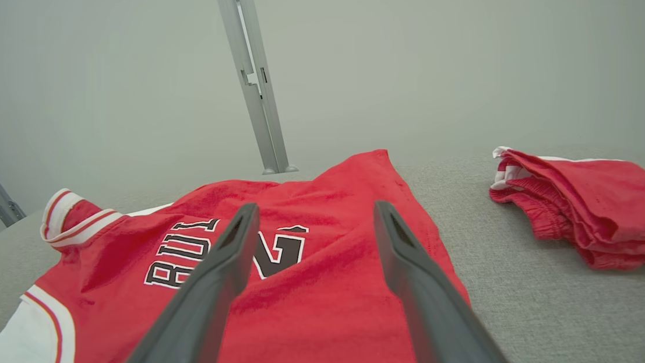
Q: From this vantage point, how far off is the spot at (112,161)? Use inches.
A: 32.6in
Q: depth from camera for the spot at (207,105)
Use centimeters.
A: 72.9cm
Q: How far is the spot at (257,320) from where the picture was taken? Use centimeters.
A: 21.3cm
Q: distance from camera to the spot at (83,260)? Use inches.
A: 10.3in
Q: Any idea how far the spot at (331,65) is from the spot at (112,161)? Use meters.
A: 0.710m
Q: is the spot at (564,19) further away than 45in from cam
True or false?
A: False
